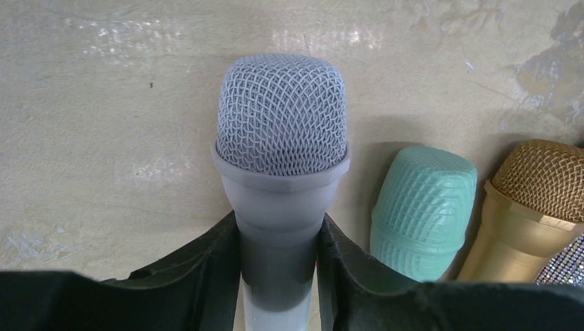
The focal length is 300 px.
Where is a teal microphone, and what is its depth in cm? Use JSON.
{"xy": [421, 207], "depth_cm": 13.0}
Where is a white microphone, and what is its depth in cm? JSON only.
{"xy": [281, 117], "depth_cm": 8.9}
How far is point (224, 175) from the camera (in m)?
0.10
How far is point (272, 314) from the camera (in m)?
0.13
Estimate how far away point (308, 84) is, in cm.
9.0
